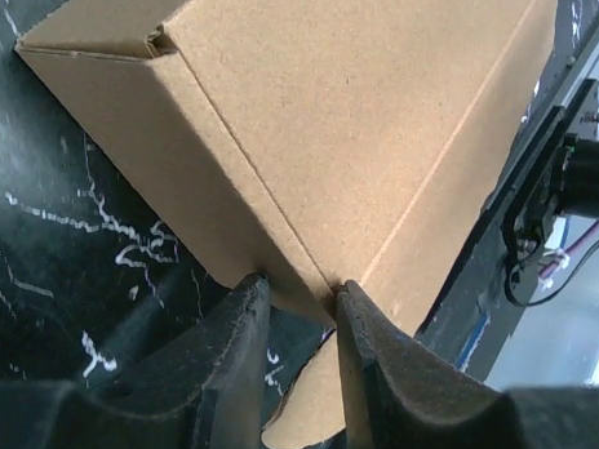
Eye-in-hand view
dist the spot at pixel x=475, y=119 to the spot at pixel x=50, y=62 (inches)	5
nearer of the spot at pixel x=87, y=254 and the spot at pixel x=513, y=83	spot at pixel x=87, y=254
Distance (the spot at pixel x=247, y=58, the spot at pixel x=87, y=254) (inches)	3
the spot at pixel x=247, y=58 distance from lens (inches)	4
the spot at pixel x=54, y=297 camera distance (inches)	6
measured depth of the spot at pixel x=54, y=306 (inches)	6
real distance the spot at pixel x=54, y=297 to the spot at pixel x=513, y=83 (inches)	7
